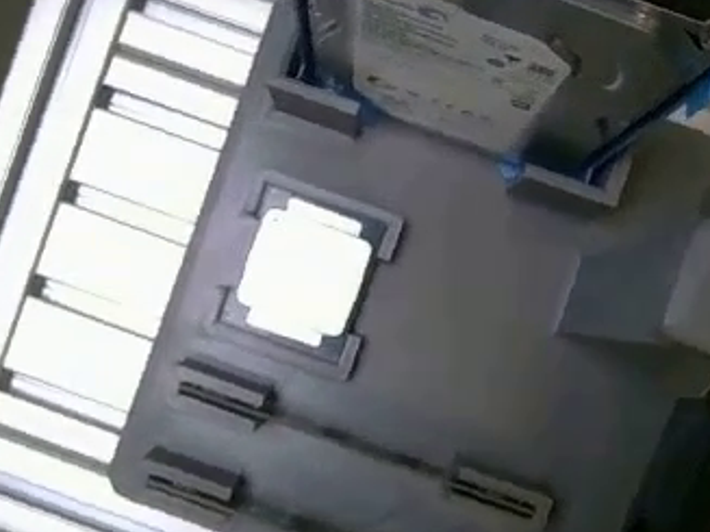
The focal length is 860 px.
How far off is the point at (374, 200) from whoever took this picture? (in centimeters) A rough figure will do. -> about 33 centimeters
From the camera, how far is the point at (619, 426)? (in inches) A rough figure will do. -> about 13 inches
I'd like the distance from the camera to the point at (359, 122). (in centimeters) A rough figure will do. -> about 31 centimeters
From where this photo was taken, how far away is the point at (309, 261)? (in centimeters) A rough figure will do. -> about 31 centimeters
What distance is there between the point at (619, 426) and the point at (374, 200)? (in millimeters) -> about 127 millimeters
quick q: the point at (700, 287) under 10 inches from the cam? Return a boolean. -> true
